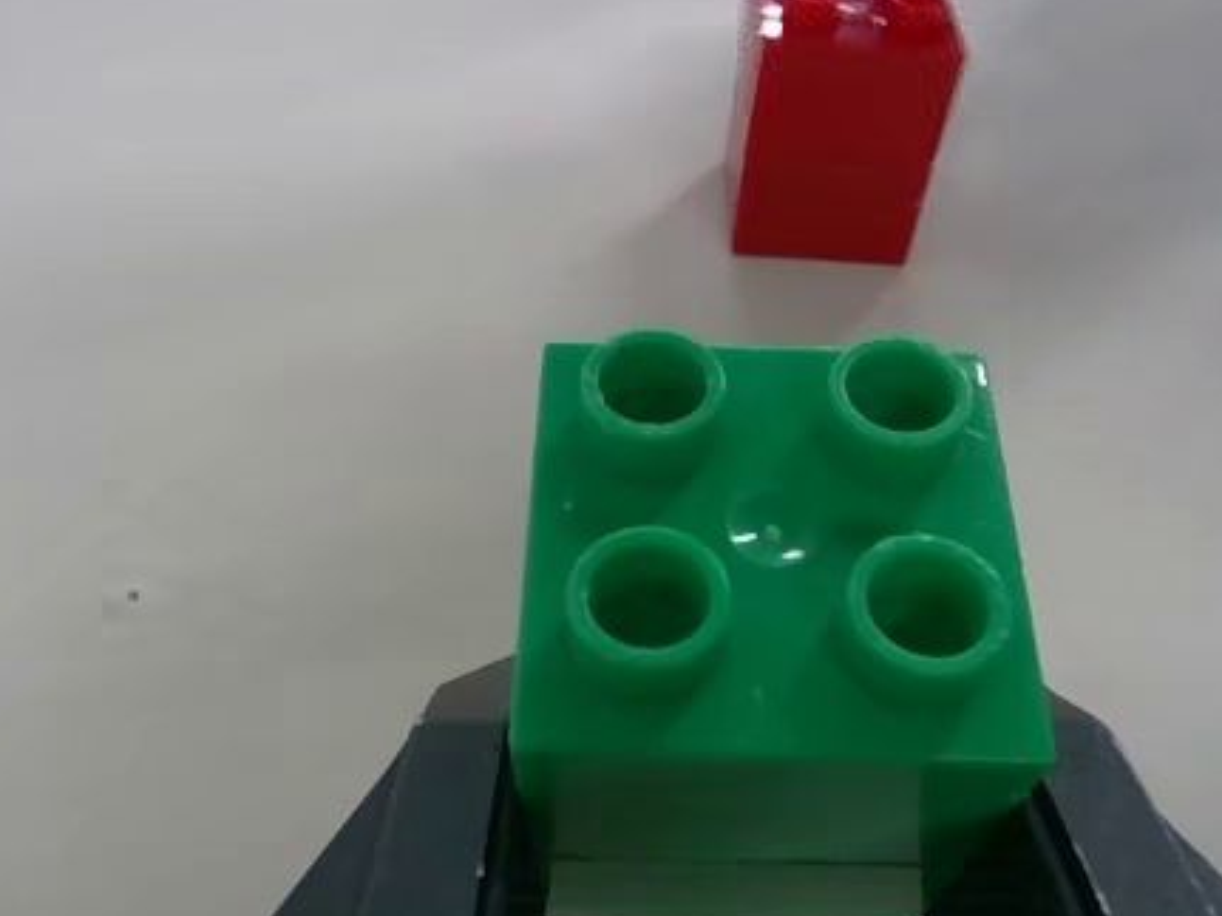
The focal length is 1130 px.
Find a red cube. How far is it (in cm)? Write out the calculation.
Position in the image: (846, 97)
Edge pixels: (739, 91), (951, 107)
Apparent span = sqrt((951 - 739)^2 + (107 - 91)^2) = 213 px
Physical span ≈ 3.4 cm
Distance = focal length * physical span / apparent span = 1130 * 3.4 / 213 = 18.0 cm
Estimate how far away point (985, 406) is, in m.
0.080
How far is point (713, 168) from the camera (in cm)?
21.2
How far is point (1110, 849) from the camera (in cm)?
6.7
